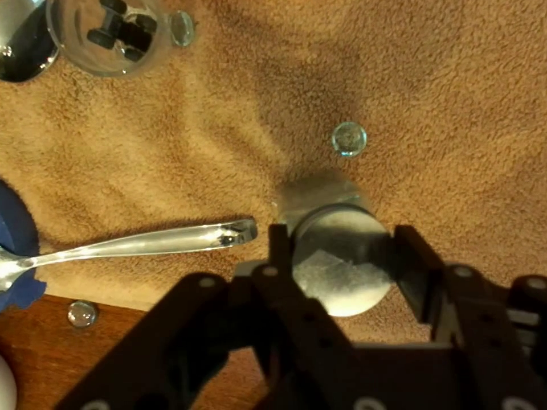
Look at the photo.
Input: How far is it from pixel (113, 319) over to the lid at (342, 267) (centimetres)? Tell me briefly.
Output: Around 19.3 centimetres, point to point.
Input: closer to camera: the lid at (342, 267) or the spoon at (9, 42)? Tell me briefly.
Output: Going with the lid.
Input: Could you estimate how far pixel (464, 77) is from the camera (centimetres)? Tell me briefly.
Output: It's about 24.6 centimetres away.
Input: Less than 19 centimetres between the lens and pixel (544, 208)? Reply YES or NO.
Output: NO.
Input: Tell which is farther away: pixel (360, 220) or pixel (139, 209). Tell me briefly.
Output: I'd go with pixel (139, 209).
Input: If you stretched a string from pixel (544, 208) straight to the spoon at (9, 42), how long would it be (centimetres)? Tell me briefly.
Output: Somewhere around 32.6 centimetres.
